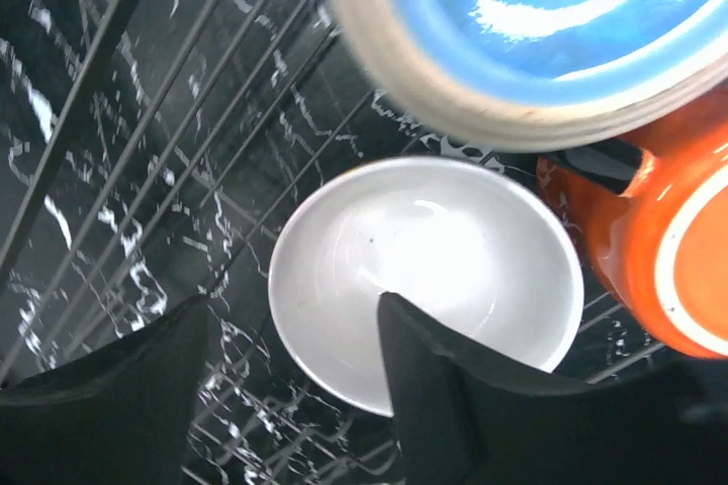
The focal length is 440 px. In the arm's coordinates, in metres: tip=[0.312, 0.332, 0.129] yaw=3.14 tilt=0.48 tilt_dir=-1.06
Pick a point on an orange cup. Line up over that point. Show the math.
Orange cup: at (649, 263)
Going straight down, the gripper lands at: (300, 253)
Gap right in the image ≈ 0.106 m
Gap up in the image ≈ 0.025 m (measured parallel to the ground, though from here the point appears below the landing spot)
Image right, in the arm's axes = (cos(yaw), sin(yaw)) = (cos(3.14), sin(3.14)) = (-1.000, 0.002)
Image up, in the arm's axes = (-sin(yaw), cos(yaw)) = (-0.002, -1.000)
Move = gap right * image right + gap up * image up = 0.106 * (-1.000, 0.002) + 0.025 * (-0.002, -1.000) = (-0.106, -0.025) m
Target = tip + move = (0.312, 0.332) + (-0.106, -0.025) = (0.206, 0.307) m
Length of the move = sqrt((-0.106)^2 + (-0.025)^2) = 0.109 m
Lined up already (within 0.02 m)? 0.109 >= 0.02, so no
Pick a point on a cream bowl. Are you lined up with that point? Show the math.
Cream bowl: at (437, 244)
Going straight down, the gripper lands at: (300, 253)
Gap right in the image ≈ 0.058 m
Gap up in the image ≈ -0.016 m (measured parallel to the ground, though from here the point appears above the landing spot)
Image right, in the arm's axes = (cos(yaw), sin(yaw)) = (cos(3.14), sin(3.14)) = (-1.000, 0.002)
Image up, in the arm's axes = (-sin(yaw), cos(yaw)) = (-0.002, -1.000)
Move = gap right * image right + gap up * image up = 0.058 * (-1.000, 0.002) + (-0.016) * (-0.002, -1.000) = (-0.058, 0.016) m
Target = tip + move = (0.312, 0.332) + (-0.058, 0.016) = (0.254, 0.348) m
Length of the move = sqrt((-0.058)^2 + 0.016^2) = 0.060 m
Lined up (within 0.02 m)? 0.060 >= 0.02, so no
